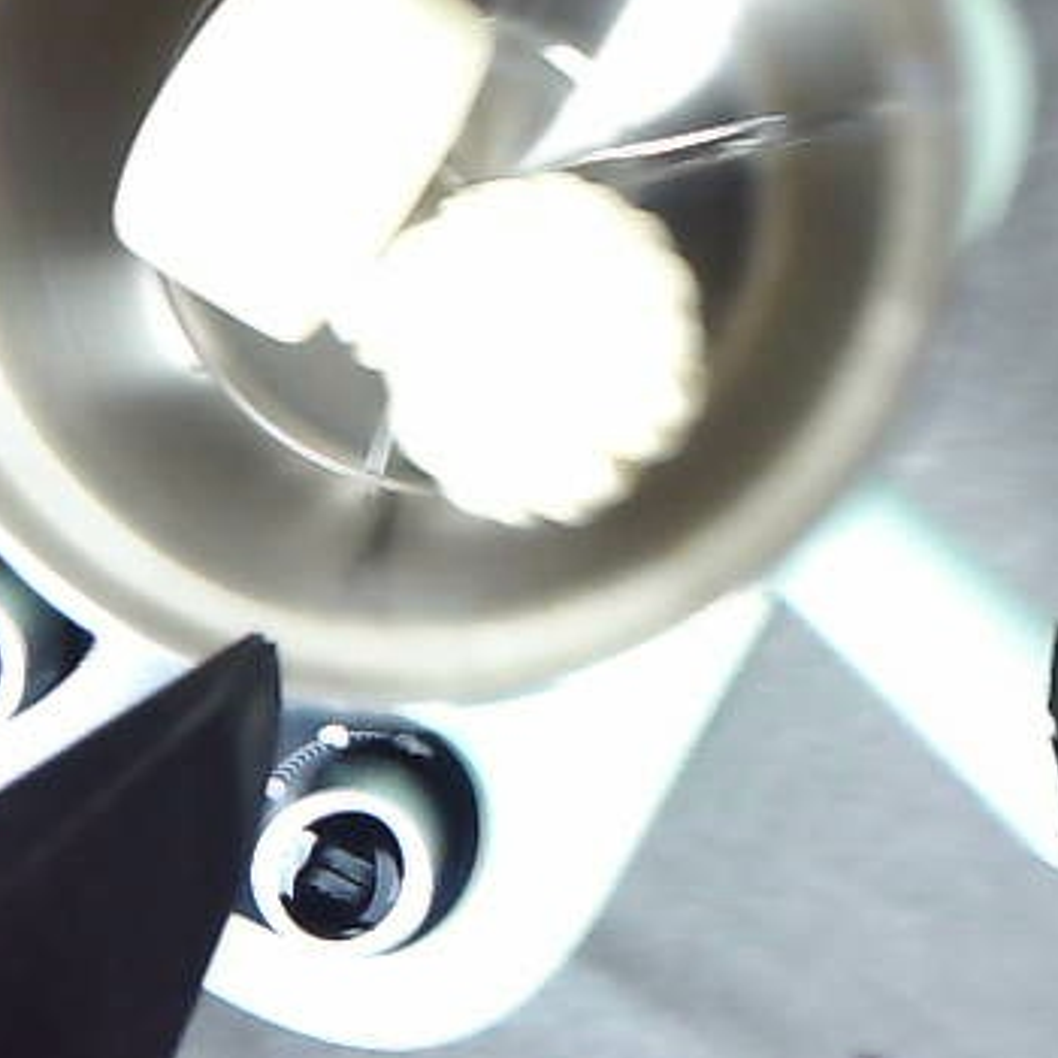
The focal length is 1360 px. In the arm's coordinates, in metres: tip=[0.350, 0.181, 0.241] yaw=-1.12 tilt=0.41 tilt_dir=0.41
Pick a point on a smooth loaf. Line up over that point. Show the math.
Smooth loaf: at (300, 128)
Going straight down, the gripper lands at: (659, 576)
Gap right in the picture ≈ -0.052 m
Gap up in the picture ≈ 0.063 m
Picture right, in the arm's axes = (cos(yaw), sin(yaw)) = (cos(-1.12), sin(-1.12)) = (0.436, -0.900)
Picture up, in the arm's axes = (-sin(yaw), cos(yaw)) = (0.900, 0.436)
Move = gap right × picture right + gap up × picture up = -0.052 × (0.436, -0.900) + 0.063 × (0.900, 0.436) = (0.034, 0.074) m
Target = tip + move = (0.350, 0.181) + (0.034, 0.074) = (0.384, 0.255) m
Length of the move = √(0.034² + 0.074²) = 0.081 m
Lined up to begin with (within 0.02 m)? 0.081 ≥ 0.02, so no
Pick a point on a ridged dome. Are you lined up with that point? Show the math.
Ridged dome: at (536, 349)
Going straight down, the gripper lands at: (659, 576)
Gap right in the picture ≈ -0.019 m
Gap up in the picture ≈ 0.032 m
Picture right, in the arm's axes = (cos(yaw), sin(yaw)) = (cos(-1.12), sin(-1.12)) = (0.436, -0.900)
Picture up, in the arm's axes = (-sin(yaw), cos(yaw)) = (0.900, 0.436)
Move = gap right × picture right + gap up × picture up = -0.019 × (0.436, -0.900) + 0.032 × (0.900, 0.436) = (0.021, 0.031) m
Target = tip + move = (0.350, 0.181) + (0.021, 0.031) = (0.371, 0.212) m
Length of the move = √(0.021² + 0.031²) = 0.037 m
Lined up (within 0.02 m)? 0.037 ≥ 0.02, so no
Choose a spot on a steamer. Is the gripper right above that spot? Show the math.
Steamer: at (7, 382)
Going straight down, the gripper lands at: (659, 576)
Gap right in the picture ≈ -0.092 m
Gap up in the picture ≈ 0.027 m
Picture right, in the arm's axes = (cos(yaw), sin(yaw)) = (cos(-1.12), sin(-1.12)) = (0.436, -0.900)
Picture up, in the arm's axes = (-sin(yaw), cos(yaw)) = (0.900, 0.436)
Move = gap right × picture right + gap up × picture up = -0.092 × (0.436, -0.900) + 0.027 × (0.900, 0.436) = (-0.016, 0.095) m
Target = tip + move = (0.350, 0.181) + (-0.016, 0.095) = (0.334, 0.276) m
Length of the move = √((-0.016)² + 0.095²) = 0.096 m
Lined up (within 0.02 m)? 0.096 ≥ 0.02, so no
